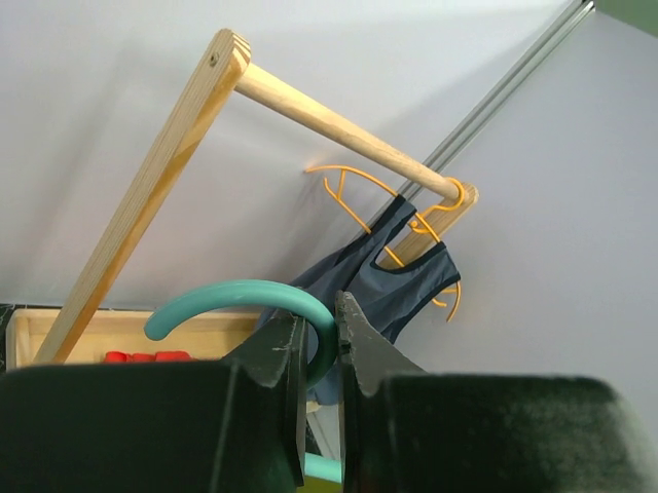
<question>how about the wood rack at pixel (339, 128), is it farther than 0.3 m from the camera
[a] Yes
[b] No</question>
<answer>[a] Yes</answer>
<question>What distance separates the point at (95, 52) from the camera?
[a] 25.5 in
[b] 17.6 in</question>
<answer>[b] 17.6 in</answer>
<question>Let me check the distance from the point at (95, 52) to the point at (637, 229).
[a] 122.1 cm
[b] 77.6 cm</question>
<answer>[b] 77.6 cm</answer>
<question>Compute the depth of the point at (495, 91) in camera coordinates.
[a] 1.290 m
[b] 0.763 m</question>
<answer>[b] 0.763 m</answer>
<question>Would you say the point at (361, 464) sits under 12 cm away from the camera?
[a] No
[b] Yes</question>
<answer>[b] Yes</answer>
